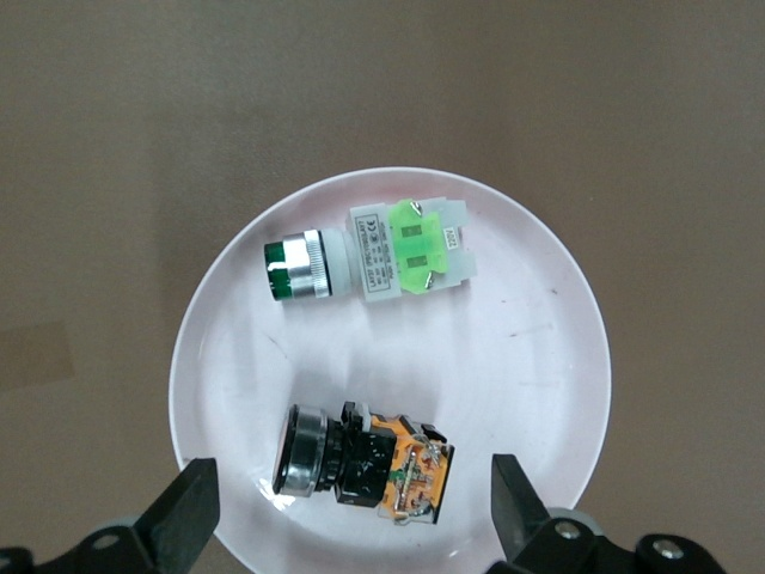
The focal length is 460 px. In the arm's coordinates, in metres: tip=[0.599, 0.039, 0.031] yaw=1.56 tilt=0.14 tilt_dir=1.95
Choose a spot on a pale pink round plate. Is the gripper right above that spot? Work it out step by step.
Pale pink round plate: at (562, 311)
Where the gripper would land: (354, 454)
Error right in the image ≈ 0.098 m
Error up in the image ≈ 0.050 m
Image right, in the arm's axes = (cos(yaw), sin(yaw)) = (cos(1.56), sin(1.56)) = (0.011, 1.000)
Image up, in the arm's axes = (-sin(yaw), cos(yaw)) = (-1.000, 0.011)
Move = error right × image right + error up × image up = 0.098 × (0.011, 1.000) + 0.050 × (-1.000, 0.011) = (-0.049, 0.099) m
New position = tip + move = (0.599, 0.039) + (-0.049, 0.099) = (0.550, 0.138) m
Length of the move = √((-0.049)² + 0.099²) = 0.110 m
Lined up (within 0.02 m)? 0.110 ≥ 0.02, so no
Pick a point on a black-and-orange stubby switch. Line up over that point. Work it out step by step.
Black-and-orange stubby switch: at (365, 464)
Where the gripper would land: (354, 454)
Error right in the image ≈ 0.004 m
Error up in the image ≈ -0.005 m
Image right, in the arm's axes = (cos(yaw), sin(yaw)) = (cos(1.56), sin(1.56)) = (0.011, 1.000)
Image up, in the arm's axes = (-sin(yaw), cos(yaw)) = (-1.000, 0.011)
Move = error right × image right + error up × image up = 0.004 × (0.011, 1.000) + (-0.005) × (-1.000, 0.011) = (0.005, 0.004) m
New position = tip + move = (0.599, 0.039) + (0.005, 0.004) = (0.604, 0.043) m
Length of the move = √(0.005² + 0.004²) = 0.006 m
Lined up already (within 0.02 m)? 0.006 < 0.02, so yes
